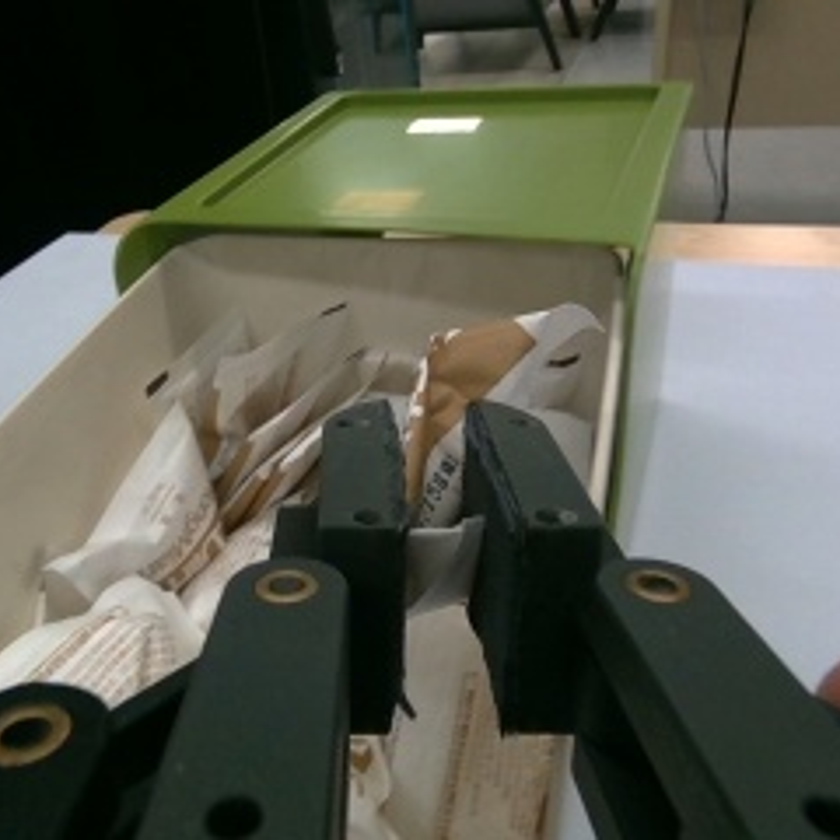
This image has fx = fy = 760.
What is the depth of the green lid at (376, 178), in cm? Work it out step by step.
Actual size ≈ 13.7 cm
Edge pixels: (185, 192), (670, 159)
Size in pixels = √((670 − 185)² + (192 − 159)²) = 486 px
Distance from the camera = focal length × actual size / size in pixels = 760 × 13.7 / 486 = 21.4 cm
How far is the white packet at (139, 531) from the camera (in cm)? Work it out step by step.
Actual size ≈ 2.9 cm
Edge pixels: (109, 508), (191, 573)
Size in pixels = √((191 − 109)² + (573 − 508)²) = 105 px
Distance from the camera = focal length × actual size / size in pixels = 760 × 2.9 / 105 = 21.0 cm
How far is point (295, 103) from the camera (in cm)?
134.2
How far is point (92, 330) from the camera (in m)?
0.198
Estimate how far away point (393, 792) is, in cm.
16.1
